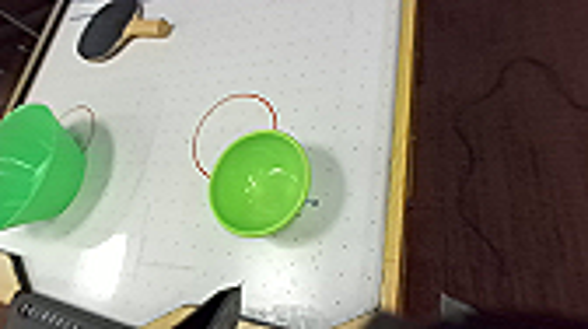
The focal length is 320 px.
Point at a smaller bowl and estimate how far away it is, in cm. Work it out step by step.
Pixel: (260, 183)
Edge pixels: (227, 150), (291, 214)
Size in pixels = √((291 − 227)² + (214 − 150)²) = 91 px
Real size ≈ 9.7 cm
Distance from the camera = focal length × real size / size in pixels = 320 × 9.7 / 91 = 34.1 cm
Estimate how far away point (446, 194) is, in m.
0.986
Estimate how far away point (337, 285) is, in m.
0.296
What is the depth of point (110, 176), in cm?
47.4
